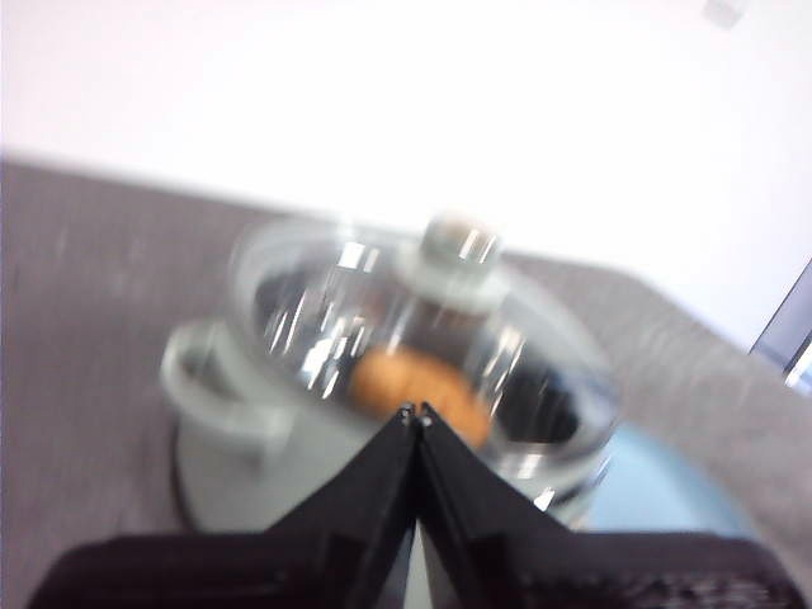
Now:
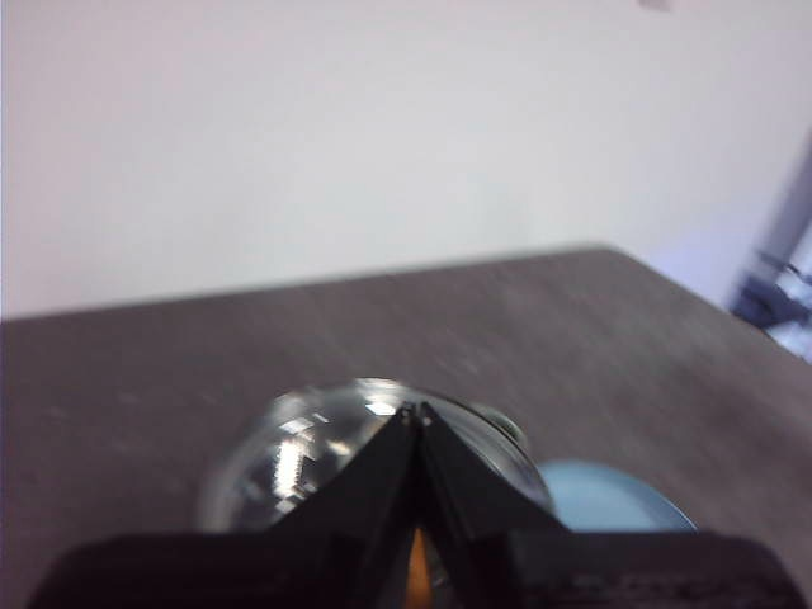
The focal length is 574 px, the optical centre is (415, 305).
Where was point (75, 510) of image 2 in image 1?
[59, 320]
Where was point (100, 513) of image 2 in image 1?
[87, 329]
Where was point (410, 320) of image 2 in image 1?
hidden
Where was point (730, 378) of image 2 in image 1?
[753, 400]
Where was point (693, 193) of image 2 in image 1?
[719, 250]
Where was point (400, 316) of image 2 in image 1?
hidden
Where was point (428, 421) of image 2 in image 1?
on the gripper
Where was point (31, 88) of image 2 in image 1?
out of view
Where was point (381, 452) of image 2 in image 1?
on the gripper
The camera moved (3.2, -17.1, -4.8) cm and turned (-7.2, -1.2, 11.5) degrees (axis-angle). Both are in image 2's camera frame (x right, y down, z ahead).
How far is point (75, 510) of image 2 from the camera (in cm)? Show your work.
Same point in image 1: (59, 320)
Lens distortion: small
Without the rotation = (59, 320) rotated by (7.2, 1.2, -11.5) degrees = (79, 317)
Disparity in y = 317 - 510 = -193 px
Pixels from centre = 317 - 305 = 12 px
Depth = (focal length × move down - pixels from centre × move ahead) / disparity = (574 × (-17.1) - 12 × (-4.8)) / (-193) = (-9815.4 - (-57.6)) / (-193) = -9757.8 / (-193) = 50.6 cm
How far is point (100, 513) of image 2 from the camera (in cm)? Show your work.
Same point in image 1: (87, 329)
Lens distortion: small
Without the rotation = (87, 329) rotated by (7.2, 1.2, -11.5) degrees = (108, 320)
Disparity in y = 320 - 513 = -193 px
Pixels from centre = 320 - 305 = 15 px
Depth = (focal length × move down - pixels from centre × move ahead) / disparity = (574 × (-17.1) - 15 × (-4.8)) / (-193) = (-9815.4 - (-72)) / (-193) = -9743.4 / (-193) = 50.5 cm
